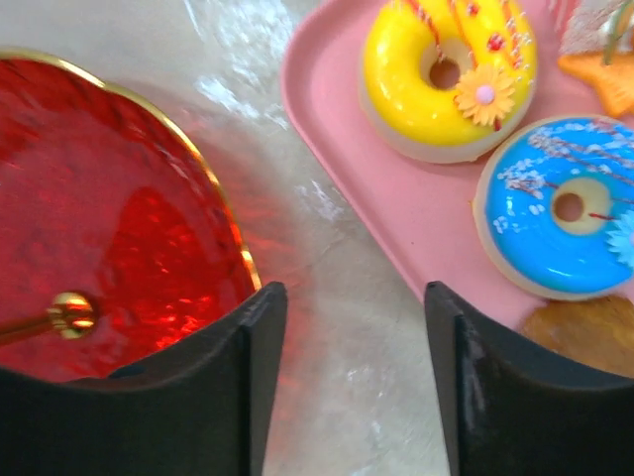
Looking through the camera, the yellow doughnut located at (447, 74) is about 17cm away.
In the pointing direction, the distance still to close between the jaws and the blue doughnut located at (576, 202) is 3cm.
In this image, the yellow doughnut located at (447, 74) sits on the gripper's right.
